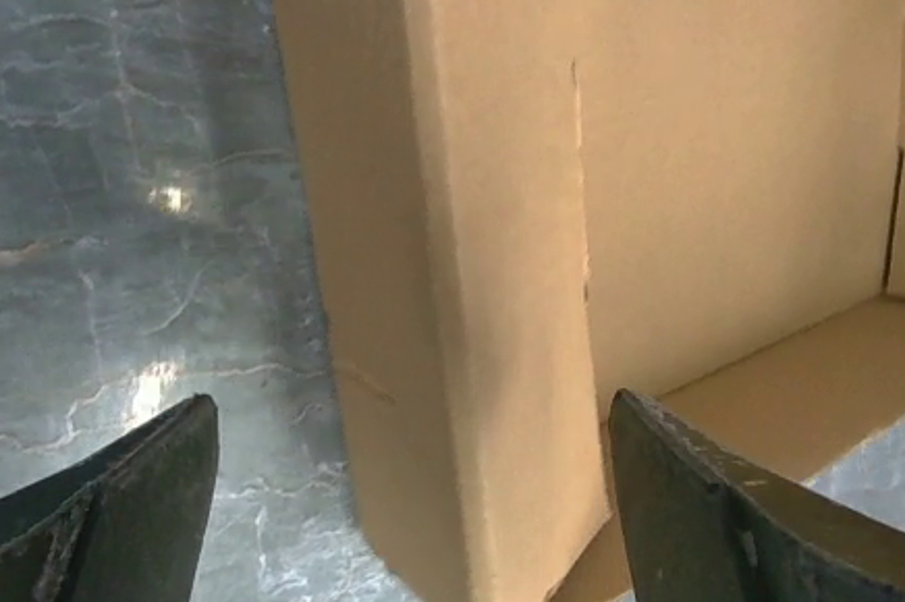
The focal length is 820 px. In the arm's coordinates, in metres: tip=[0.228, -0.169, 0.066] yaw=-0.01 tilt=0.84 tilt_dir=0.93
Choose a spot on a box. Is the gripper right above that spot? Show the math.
Box: pixel (638, 73)
Going straight down, the gripper lands at: (280, 345)
Offset right in the image ≈ 0.112 m
Offset up in the image ≈ 0.066 m
Image right, in the arm's axes = (cos(yaw), sin(yaw)) = (cos(-0.01), sin(-0.01)) = (1.000, -0.010)
Image up, in the arm's axes = (-sin(yaw), cos(yaw)) = (0.010, 1.000)
Move = offset right × image right + offset up × image up = 0.112 × (1.000, -0.010) + 0.066 × (0.010, 1.000) = (0.113, 0.065) m
Goal = tip + move = (0.228, -0.169) + (0.113, 0.065) = (0.341, -0.104) m
Length of the move = √(0.113² + 0.065²) = 0.130 m
Lined up (within 0.02 m)? 0.130 ≥ 0.02, so no
